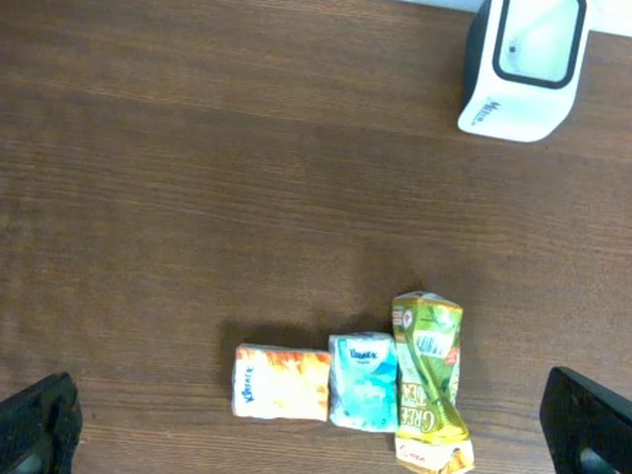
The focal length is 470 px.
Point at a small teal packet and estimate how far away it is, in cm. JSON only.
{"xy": [363, 376], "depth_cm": 36.7}
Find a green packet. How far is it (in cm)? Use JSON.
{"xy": [434, 438], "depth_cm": 34.8}
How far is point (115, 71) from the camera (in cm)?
43.9
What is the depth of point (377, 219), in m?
0.43
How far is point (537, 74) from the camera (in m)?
0.40
